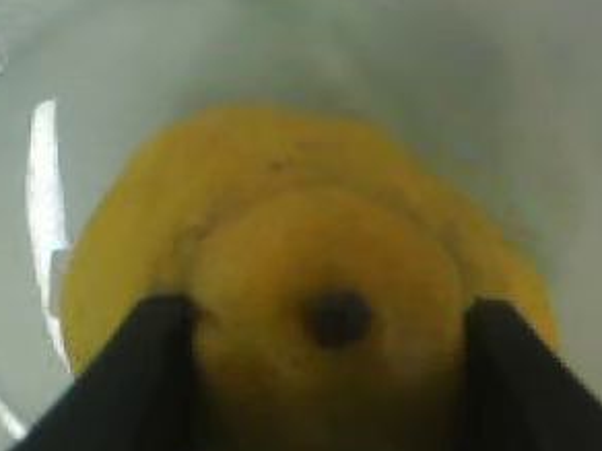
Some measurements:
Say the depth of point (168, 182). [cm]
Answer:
13.3
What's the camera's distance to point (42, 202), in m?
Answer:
0.185
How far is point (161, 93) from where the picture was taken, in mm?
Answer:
183
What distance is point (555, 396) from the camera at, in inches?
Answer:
3.8
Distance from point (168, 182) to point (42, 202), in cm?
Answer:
6.0
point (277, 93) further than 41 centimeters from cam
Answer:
no
